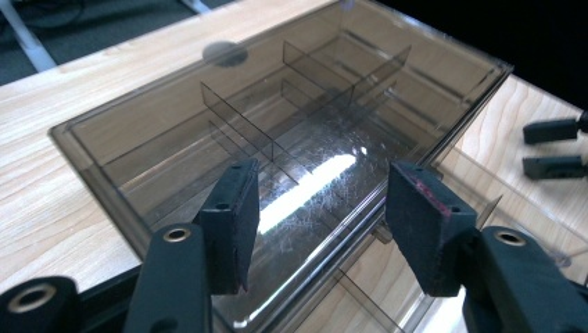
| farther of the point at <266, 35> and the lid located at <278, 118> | The lid located at <278, 118>. |
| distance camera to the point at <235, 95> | 0.218 m. |
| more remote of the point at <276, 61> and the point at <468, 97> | The point at <276, 61>. |
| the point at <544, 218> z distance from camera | 0.257 m. |
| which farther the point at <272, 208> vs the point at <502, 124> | The point at <502, 124>. |
